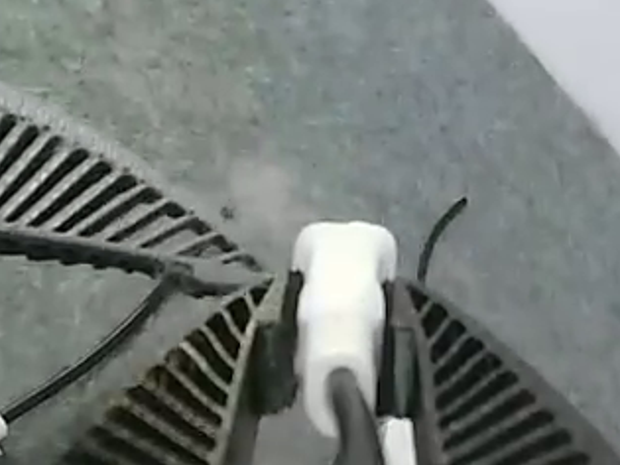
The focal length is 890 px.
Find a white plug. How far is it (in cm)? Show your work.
Position in the image: (345, 261)
Edges: (300, 330), (380, 330)
Apparent span = 380 - 300 = 80 px
True span: about 1.1 cm
Distance from the camera = focal length * true span / apparent span = 890 * 1.1 / 80 = 12.2 cm
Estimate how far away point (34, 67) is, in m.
0.400
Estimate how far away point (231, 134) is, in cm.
42.5
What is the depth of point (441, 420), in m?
0.102
